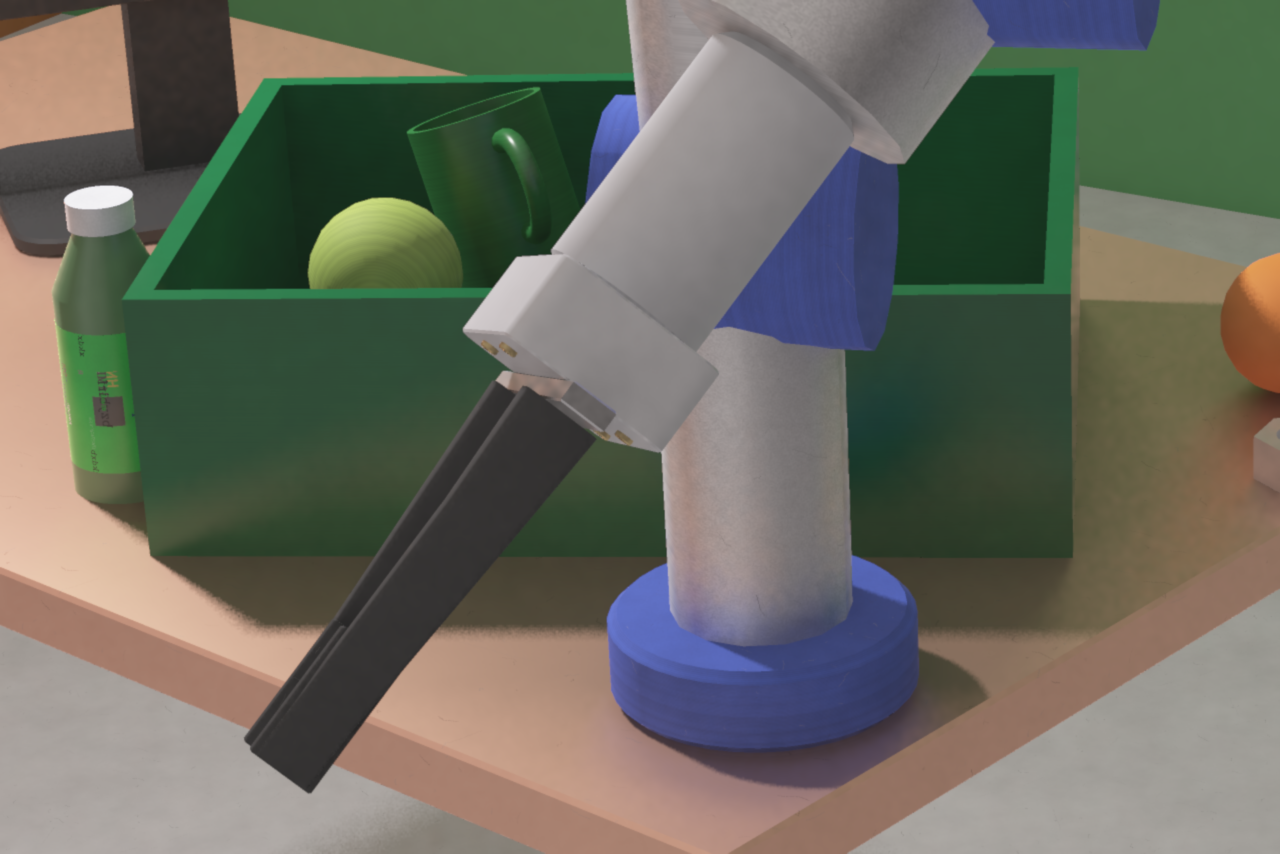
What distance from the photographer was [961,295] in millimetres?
1612

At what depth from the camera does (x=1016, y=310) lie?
161.2 centimetres

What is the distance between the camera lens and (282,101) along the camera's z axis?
6.297ft

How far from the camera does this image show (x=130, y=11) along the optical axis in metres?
2.111

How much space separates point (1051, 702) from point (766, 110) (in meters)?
0.644

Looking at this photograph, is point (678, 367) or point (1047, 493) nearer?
point (678, 367)

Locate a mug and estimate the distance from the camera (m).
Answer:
[496,181], 1.799 m

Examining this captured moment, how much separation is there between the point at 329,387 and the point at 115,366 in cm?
12.2

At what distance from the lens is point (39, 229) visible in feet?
6.785

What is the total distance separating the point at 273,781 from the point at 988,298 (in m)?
1.727

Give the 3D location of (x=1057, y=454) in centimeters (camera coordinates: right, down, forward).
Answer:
(17.5, 1.2, 163.5)

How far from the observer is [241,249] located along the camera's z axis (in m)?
1.830

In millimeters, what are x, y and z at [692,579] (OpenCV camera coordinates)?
(20, 59, 1515)

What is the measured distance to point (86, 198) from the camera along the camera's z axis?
5.658 ft

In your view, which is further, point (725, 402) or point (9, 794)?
point (9, 794)

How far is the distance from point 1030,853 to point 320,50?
1.028m

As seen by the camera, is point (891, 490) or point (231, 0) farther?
point (231, 0)

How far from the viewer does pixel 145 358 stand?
5.463 feet
